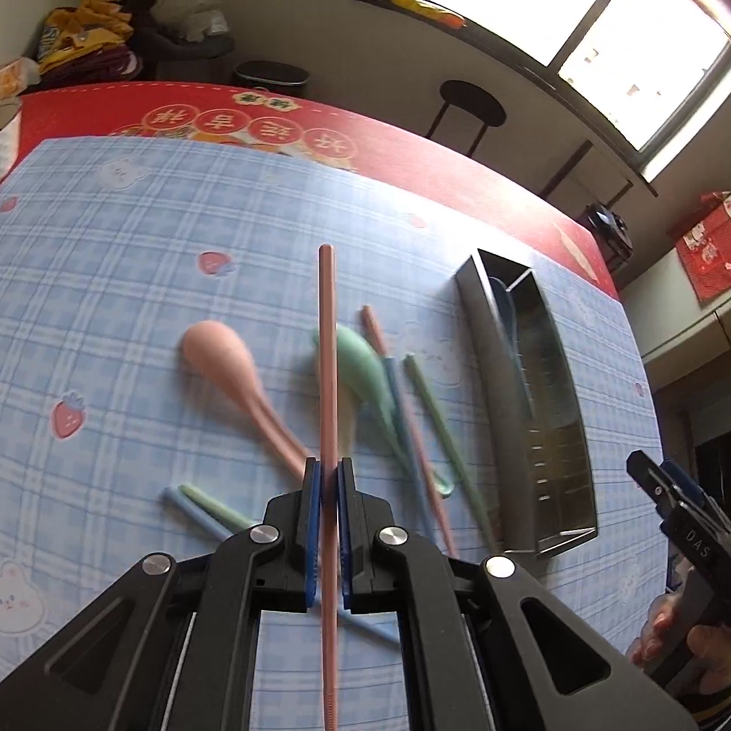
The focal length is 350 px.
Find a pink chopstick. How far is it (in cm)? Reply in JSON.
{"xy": [327, 257], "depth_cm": 15.2}
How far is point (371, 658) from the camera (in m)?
0.172
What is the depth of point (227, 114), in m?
0.352
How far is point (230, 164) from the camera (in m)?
0.308
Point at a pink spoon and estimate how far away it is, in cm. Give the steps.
Location: (214, 349)
Edges: (192, 326), (311, 454)
Apparent span = √((311 − 192)² + (454 − 326)²) = 175 px
Actual span ≈ 11.4 cm
Distance from the camera = focal length × actual span / apparent span = 350 × 11.4 / 175 = 22.8 cm
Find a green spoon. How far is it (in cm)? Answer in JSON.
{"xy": [362, 372], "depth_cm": 22.1}
